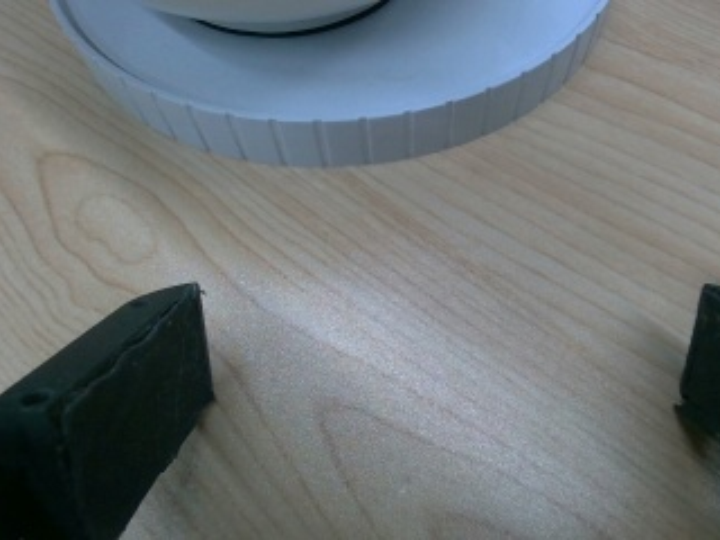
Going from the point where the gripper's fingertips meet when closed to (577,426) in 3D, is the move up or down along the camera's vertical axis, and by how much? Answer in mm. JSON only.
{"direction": "down", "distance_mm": 23}

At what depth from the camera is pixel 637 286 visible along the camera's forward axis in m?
0.10

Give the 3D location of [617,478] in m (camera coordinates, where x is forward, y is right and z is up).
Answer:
(0.084, 0.047, -0.038)

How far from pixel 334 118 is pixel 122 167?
0.06 meters

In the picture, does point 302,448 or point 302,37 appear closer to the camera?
point 302,448

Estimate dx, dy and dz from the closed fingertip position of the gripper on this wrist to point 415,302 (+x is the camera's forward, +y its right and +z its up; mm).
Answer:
(-8, -7, 0)

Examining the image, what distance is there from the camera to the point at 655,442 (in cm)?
8.6

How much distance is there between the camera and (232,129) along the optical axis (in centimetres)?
11.7

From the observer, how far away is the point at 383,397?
0.10 meters

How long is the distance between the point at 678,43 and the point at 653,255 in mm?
73

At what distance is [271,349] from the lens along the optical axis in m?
0.10

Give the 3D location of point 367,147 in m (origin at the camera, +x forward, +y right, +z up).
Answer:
(0.116, 0.002, 0.029)

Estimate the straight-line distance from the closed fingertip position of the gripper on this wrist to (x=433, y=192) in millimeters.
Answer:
25

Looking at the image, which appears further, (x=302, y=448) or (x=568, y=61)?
(x=568, y=61)

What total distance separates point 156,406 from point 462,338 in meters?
0.06

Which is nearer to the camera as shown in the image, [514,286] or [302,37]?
[514,286]

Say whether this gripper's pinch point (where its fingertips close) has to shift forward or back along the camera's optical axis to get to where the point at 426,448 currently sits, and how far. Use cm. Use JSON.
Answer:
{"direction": "back", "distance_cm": 2.1}

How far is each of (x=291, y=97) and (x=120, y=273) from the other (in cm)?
5.6

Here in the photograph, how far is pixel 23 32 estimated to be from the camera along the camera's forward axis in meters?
0.15

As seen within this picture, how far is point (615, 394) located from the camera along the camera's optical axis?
0.298ft

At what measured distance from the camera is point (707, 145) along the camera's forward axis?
11.6cm

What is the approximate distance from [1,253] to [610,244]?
138 millimetres

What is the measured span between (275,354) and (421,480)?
0.123 ft

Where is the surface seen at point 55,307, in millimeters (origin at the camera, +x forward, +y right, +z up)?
(110, -65, -8)

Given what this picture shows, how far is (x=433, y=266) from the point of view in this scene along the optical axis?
10.7cm
